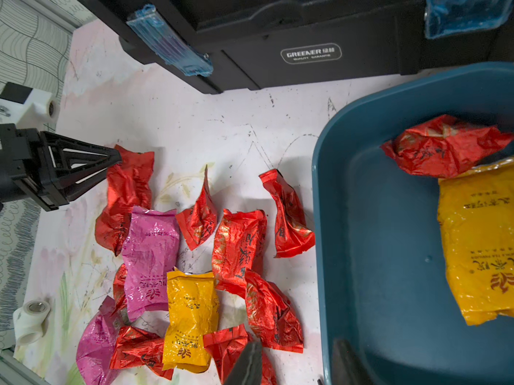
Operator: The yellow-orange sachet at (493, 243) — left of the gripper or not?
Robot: no
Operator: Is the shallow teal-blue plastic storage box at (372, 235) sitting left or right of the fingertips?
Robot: right
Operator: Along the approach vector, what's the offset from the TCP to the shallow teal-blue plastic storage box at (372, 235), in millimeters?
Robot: 147 millimeters
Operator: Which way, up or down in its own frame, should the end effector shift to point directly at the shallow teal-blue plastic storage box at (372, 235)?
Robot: down
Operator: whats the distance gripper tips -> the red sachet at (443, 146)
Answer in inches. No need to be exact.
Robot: 7 inches
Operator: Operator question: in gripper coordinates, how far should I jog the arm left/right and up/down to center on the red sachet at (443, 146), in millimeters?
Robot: right by 114 millimeters, up by 47 millimeters
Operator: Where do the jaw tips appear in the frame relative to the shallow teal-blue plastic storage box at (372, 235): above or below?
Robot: below
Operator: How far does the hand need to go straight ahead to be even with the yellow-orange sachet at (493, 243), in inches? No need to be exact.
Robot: 3 inches
